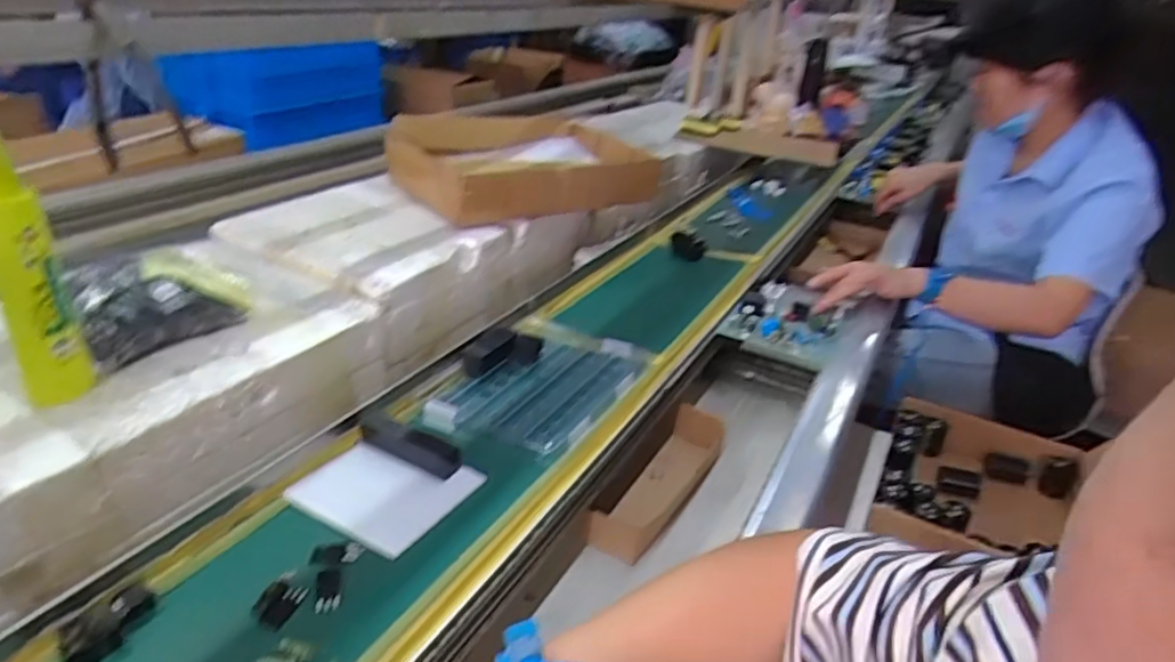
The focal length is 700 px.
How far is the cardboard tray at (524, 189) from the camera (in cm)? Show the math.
Endpoints: (388, 167), (664, 175)
True span ≈ 44.3 cm
Span in pixels = √((664 - 388)² + (175 - 167)²) = 276 px
Distance = focal length × true span / span in pixels = 700 × 44.3 / 276 = 112.4 cm
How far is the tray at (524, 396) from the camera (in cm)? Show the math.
Endpoints: (420, 420), (655, 355)
True span ≈ 25.4 cm
Span in pixels = √((655 - 420)² + (420 - 355)²) = 244 px
Distance = focal length × true span / span in pixels = 700 × 25.4 / 244 = 72.9 cm
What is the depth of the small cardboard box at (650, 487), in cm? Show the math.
Endpoints: (715, 415), (600, 551)
True span ≈ 19.4 cm
Span in pixels = √((715 - 600)² + (551 - 415)²) = 178 px
Distance = focal length × true span / span in pixels = 700 × 19.4 / 178 = 76.3 cm
